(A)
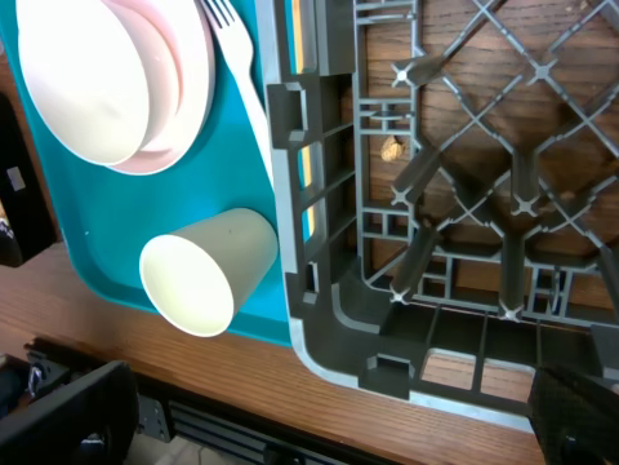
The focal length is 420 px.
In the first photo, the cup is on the left.
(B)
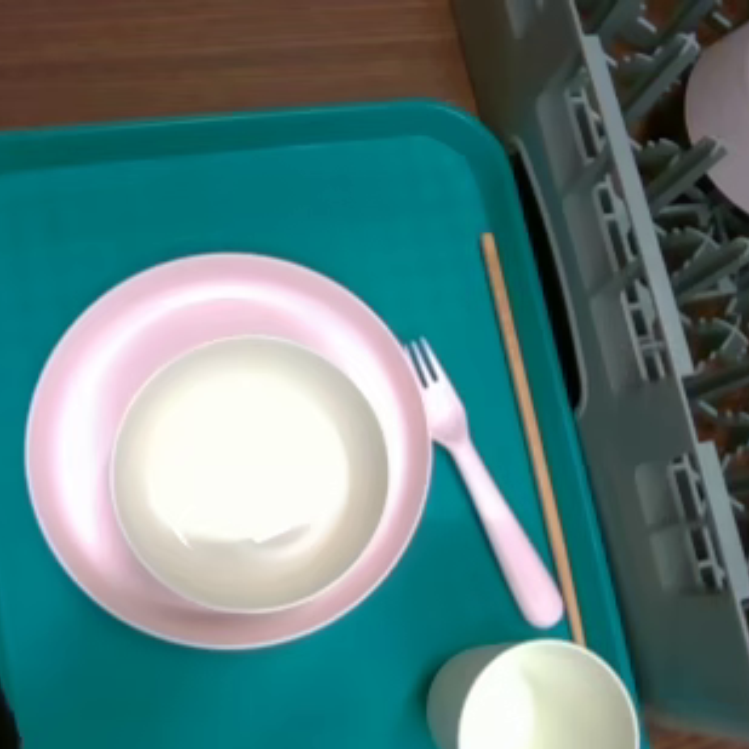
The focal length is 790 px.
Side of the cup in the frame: right.
